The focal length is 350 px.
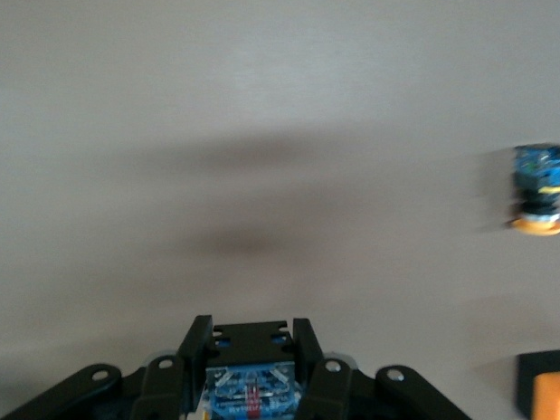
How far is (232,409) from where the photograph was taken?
128mm

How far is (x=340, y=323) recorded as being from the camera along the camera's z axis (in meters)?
0.376

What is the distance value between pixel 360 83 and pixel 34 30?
283 millimetres

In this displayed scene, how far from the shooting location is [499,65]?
308mm

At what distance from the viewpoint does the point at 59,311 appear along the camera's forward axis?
1.206ft

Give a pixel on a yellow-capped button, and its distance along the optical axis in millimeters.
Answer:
(539, 189), 306 millimeters

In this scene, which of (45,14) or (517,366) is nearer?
(45,14)

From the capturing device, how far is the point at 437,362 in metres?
0.392

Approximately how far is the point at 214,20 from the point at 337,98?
0.407ft

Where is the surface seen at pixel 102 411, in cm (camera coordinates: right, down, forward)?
(-5.2, 5.9, 10.2)

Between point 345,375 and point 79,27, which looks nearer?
point 345,375

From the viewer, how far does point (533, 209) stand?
1.049ft

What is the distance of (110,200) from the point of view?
1.100ft

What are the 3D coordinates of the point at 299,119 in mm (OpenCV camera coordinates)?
(18, -82, 318)

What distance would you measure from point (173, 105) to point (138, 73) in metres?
0.039

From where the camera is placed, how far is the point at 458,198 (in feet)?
1.116

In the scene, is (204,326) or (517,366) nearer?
(204,326)
